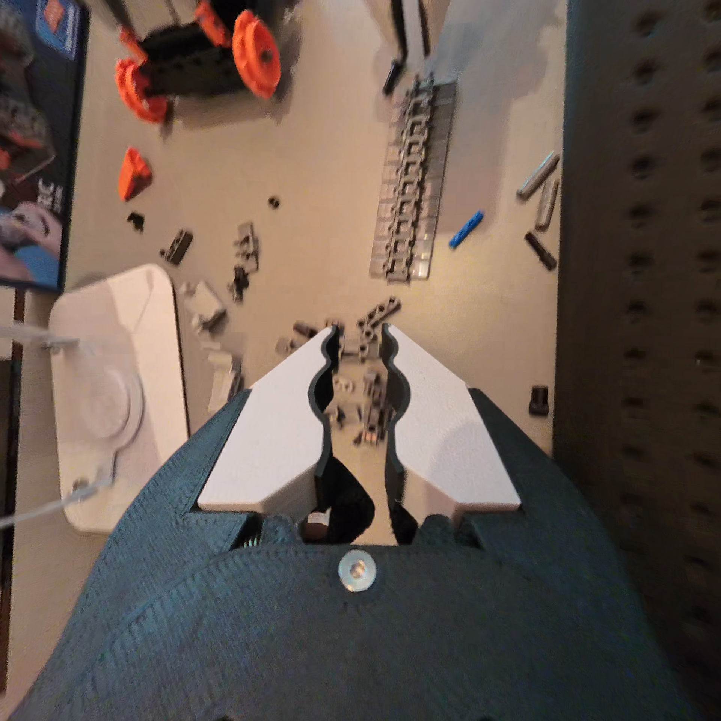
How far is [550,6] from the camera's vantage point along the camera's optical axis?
167mm

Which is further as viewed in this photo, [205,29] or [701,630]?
[205,29]

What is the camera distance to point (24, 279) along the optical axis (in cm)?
27.8

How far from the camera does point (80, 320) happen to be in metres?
0.289

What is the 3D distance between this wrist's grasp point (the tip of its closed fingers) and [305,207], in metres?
0.120

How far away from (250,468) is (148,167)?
0.322 meters

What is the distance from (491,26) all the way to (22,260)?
41.0 centimetres

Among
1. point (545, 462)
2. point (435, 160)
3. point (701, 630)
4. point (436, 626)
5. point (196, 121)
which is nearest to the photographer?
point (436, 626)

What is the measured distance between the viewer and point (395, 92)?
7.70 inches

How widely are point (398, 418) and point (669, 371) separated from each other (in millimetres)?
133

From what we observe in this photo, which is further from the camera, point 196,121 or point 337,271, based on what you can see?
point 196,121

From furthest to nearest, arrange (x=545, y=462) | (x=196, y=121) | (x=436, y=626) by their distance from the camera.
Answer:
(x=196, y=121), (x=545, y=462), (x=436, y=626)

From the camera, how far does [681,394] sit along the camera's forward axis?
130mm

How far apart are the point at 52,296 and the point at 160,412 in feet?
0.638

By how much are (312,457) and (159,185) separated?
12.05 inches

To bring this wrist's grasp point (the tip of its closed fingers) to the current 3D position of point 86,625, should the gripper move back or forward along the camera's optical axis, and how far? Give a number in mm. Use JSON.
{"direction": "back", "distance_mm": 105}

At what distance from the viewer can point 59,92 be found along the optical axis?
0.283 meters

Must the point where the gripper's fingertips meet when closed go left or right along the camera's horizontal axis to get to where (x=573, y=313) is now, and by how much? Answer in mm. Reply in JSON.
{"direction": "right", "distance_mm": 106}

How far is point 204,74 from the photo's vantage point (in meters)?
0.215

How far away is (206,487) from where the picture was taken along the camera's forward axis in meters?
0.066

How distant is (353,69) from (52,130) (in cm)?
29.4

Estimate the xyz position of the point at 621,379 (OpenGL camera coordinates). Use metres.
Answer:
(0.119, -0.009, -0.138)

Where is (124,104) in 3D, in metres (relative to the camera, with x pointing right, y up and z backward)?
(-0.218, 0.236, -0.280)

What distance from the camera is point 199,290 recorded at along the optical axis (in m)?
0.241

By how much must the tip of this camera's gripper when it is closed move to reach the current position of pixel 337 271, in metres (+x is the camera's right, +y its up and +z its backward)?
(-0.016, 0.045, -0.055)

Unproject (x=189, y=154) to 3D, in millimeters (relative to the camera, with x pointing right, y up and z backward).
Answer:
(-142, 172, -252)
